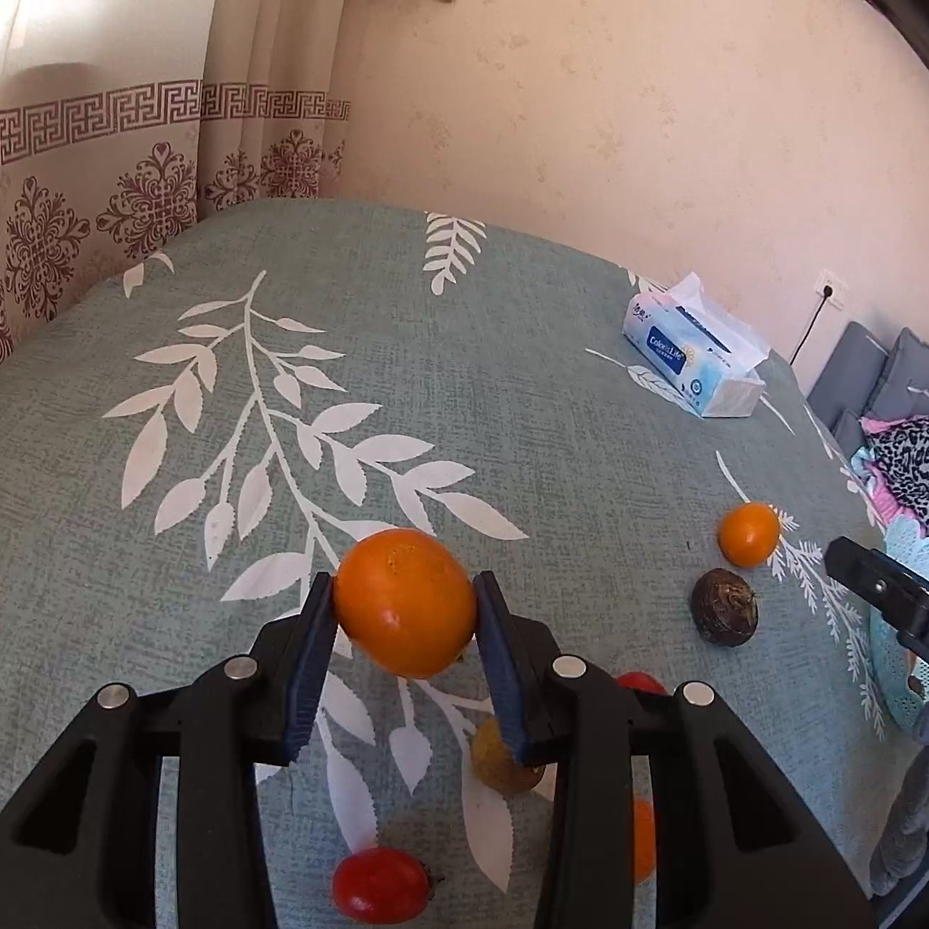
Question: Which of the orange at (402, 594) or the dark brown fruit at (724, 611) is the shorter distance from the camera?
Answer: The orange

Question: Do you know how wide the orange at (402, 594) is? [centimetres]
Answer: 3.8 centimeters

